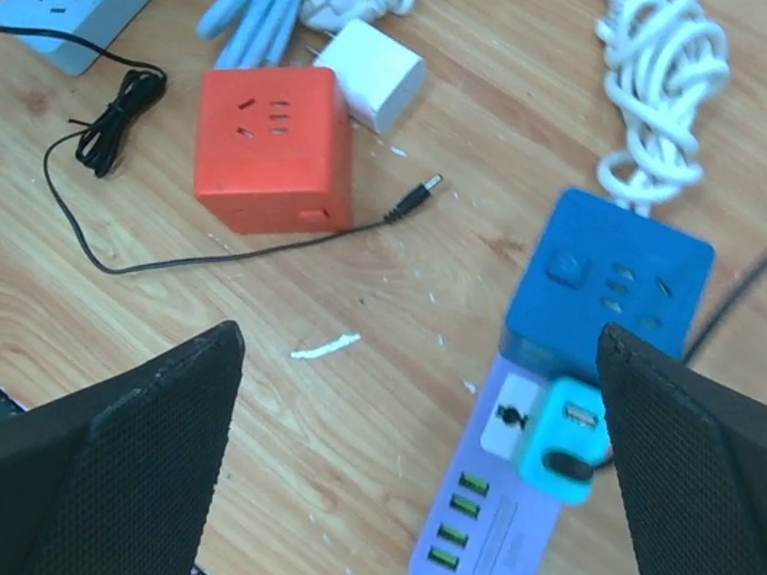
A curtain drawn across the picture starting from the right side would cover which first, the teal plug or the orange socket cube located at (271, 162)?
the teal plug

After mirroring the image horizontally, which of the two has the larger x coordinate, the orange socket cube located at (271, 162) or the teal plug?
the orange socket cube

